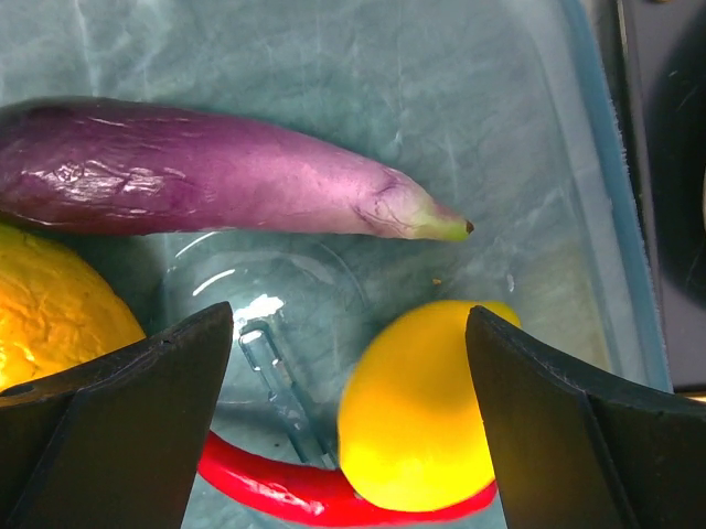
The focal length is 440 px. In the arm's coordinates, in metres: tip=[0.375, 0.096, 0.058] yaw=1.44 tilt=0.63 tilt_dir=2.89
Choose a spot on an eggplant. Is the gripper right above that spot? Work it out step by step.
Eggplant: at (94, 165)
Spot straight below the gripper: (341, 277)
Gap right in the picture ≈ -0.075 m
Gap up in the picture ≈ 0.051 m
Picture right, in the arm's axes = (cos(yaw), sin(yaw)) = (cos(1.44), sin(1.44)) = (0.130, 0.991)
Picture up, in the arm's axes = (-sin(yaw), cos(yaw)) = (-0.991, 0.130)
Move = gap right · picture right + gap up · picture up = -0.075 · (0.130, 0.991) + 0.051 · (-0.991, 0.130) = (-0.060, -0.068) m
New position = tip + move = (0.375, 0.096) + (-0.060, -0.068) = (0.315, 0.028) m
Distance to move = √((-0.060)² + (-0.068)²) = 0.091 m
Lined up (within 0.02 m)? 0.091 ≥ 0.02, so no
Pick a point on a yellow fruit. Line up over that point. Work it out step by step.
Yellow fruit: at (413, 446)
Spot straight below the gripper: (341, 277)
Gap right in the picture ≈ 0.022 m
Gap up in the picture ≈ -0.044 m
Picture right, in the arm's axes = (cos(yaw), sin(yaw)) = (cos(1.44), sin(1.44)) = (0.130, 0.991)
Picture up, in the arm's axes = (-sin(yaw), cos(yaw)) = (-0.991, 0.130)
Move = gap right · picture right + gap up · picture up = 0.022 · (0.130, 0.991) + (-0.044) · (-0.991, 0.130) = (0.046, 0.016) m
New position = tip + move = (0.375, 0.096) + (0.046, 0.016) = (0.421, 0.112) m
Distance to move = √(0.046² + 0.016²) = 0.049 m
Lined up already (within 0.02 m)? 0.049 ≥ 0.02, so no
